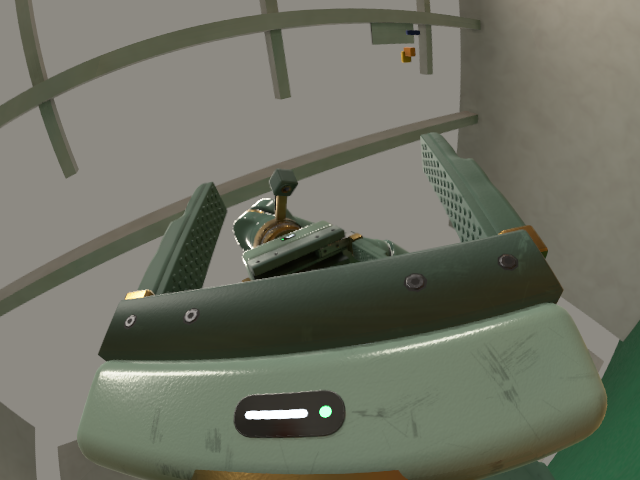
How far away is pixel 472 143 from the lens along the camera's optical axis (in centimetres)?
483.1

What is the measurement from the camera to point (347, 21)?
2.65m

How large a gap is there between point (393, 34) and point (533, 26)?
2137mm

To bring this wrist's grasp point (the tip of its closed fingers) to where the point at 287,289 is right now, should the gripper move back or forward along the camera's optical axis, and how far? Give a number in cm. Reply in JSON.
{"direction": "back", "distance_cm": 8.3}

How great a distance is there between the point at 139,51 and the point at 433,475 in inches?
110.45

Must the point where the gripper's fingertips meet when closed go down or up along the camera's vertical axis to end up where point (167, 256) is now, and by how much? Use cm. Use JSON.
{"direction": "down", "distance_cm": 3.9}

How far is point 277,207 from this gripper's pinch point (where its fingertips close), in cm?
22.5

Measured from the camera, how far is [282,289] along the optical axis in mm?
67

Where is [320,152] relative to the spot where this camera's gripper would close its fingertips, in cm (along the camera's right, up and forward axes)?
(0.7, 97.3, 334.0)

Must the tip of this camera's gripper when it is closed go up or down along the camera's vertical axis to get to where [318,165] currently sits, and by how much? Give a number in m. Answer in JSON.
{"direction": "up", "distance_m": 0.783}

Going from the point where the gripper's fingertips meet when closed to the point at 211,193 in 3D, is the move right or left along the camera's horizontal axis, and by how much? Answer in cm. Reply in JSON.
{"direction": "left", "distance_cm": 5.2}

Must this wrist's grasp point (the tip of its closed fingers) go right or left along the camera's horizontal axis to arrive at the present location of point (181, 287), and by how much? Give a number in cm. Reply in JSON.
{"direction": "left", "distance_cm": 5.0}

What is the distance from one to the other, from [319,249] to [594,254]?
5176 millimetres

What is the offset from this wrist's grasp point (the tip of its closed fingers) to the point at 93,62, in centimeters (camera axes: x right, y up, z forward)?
(-177.2, 135.7, 155.6)

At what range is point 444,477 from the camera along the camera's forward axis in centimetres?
3.3

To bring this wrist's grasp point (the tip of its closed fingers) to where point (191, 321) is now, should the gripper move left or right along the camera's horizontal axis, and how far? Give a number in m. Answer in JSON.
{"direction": "left", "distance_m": 0.028}

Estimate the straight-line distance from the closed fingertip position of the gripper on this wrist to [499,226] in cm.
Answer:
9.2

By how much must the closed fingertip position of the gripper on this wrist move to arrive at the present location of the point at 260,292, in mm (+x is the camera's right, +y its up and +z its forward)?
(-12, -44, -81)

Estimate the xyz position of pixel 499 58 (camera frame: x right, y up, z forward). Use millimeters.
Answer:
(2710, 2740, 3604)

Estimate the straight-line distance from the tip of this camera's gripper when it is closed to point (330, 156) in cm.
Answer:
334.8
